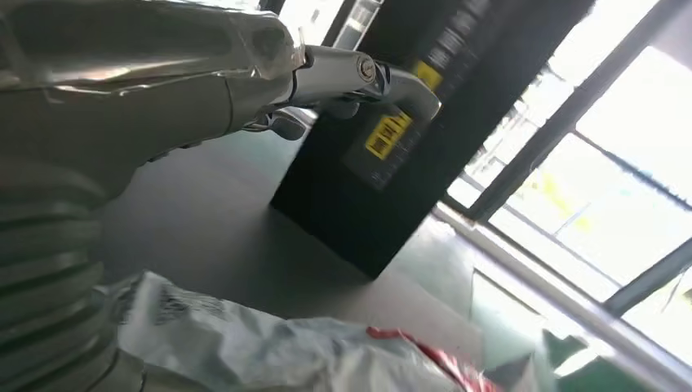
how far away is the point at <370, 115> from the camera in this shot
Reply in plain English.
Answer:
279 mm.
